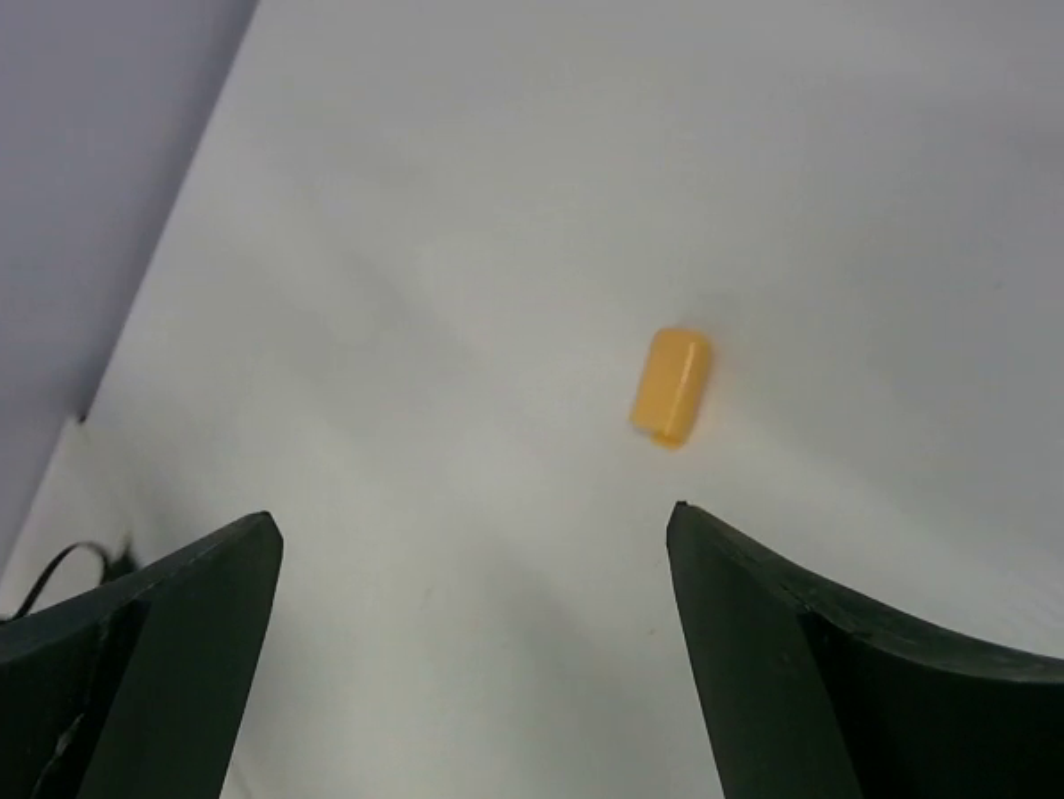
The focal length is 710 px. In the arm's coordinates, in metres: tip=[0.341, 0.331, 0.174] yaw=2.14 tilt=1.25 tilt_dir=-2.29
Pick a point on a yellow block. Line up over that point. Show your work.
Yellow block: at (665, 409)
Where the gripper would land: (744, 566)
Offset right in the image ~ -0.016 m
Offset up in the image ~ 0.057 m
Image right, in the arm's axes = (cos(yaw), sin(yaw)) = (cos(2.14), sin(2.14)) = (-0.539, 0.842)
Image up, in the arm's axes = (-sin(yaw), cos(yaw)) = (-0.842, -0.539)
Move = offset right * image right + offset up * image up = -0.016 * (-0.539, 0.842) + 0.057 * (-0.842, -0.539) = (-0.039, -0.044) m
Target = tip + move = (0.341, 0.331) + (-0.039, -0.044) = (0.302, 0.287) m
Length of the move = sqrt((-0.039)**2 + (-0.044)**2) = 0.059 m
Lined up already (within 0.02 m)? 0.059 >= 0.02, so no
